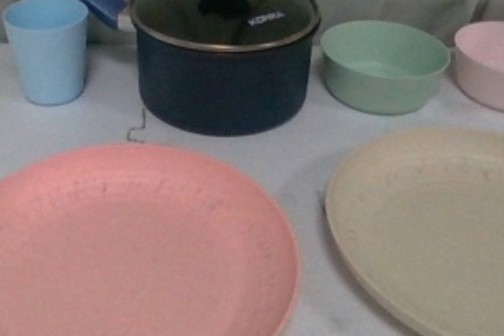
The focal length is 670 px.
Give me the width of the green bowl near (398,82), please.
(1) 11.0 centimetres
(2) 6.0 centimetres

1

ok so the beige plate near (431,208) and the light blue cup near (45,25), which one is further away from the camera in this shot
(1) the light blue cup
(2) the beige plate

1

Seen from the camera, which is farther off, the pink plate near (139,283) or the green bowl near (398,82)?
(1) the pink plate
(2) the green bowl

2

